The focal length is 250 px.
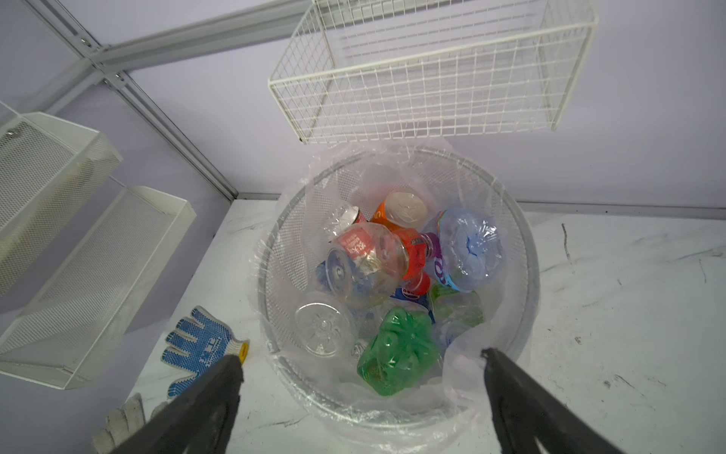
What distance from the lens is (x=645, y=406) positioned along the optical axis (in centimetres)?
33.9

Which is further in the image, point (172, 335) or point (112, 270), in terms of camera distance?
point (172, 335)

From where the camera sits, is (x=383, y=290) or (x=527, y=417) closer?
(x=527, y=417)

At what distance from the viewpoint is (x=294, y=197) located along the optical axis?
30.8cm

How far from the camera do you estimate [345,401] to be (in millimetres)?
186

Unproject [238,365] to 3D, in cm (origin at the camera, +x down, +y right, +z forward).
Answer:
(5.0, -4.4, 9.4)

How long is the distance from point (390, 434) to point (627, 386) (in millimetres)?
406

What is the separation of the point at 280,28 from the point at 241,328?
532 millimetres

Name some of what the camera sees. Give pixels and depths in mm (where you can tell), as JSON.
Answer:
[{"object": "blue-dotted glove", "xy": [200, 345], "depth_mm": 554}, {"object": "clear bottle", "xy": [365, 275]}, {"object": "red label", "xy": [356, 245], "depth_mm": 273}, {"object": "bin", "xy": [528, 283], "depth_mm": 200}, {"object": "purple label", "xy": [438, 269], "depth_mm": 295}]

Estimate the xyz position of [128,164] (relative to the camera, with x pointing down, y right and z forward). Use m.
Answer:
(-0.114, -0.508, 0.561)

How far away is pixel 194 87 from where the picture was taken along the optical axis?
20.33 inches

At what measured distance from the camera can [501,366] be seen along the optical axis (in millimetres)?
83

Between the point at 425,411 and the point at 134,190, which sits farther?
the point at 134,190

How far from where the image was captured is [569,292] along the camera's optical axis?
0.429 meters

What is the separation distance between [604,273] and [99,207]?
0.944 m

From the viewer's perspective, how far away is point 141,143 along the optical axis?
0.582 m

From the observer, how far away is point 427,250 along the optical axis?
0.989 ft

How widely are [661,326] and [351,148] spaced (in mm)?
514
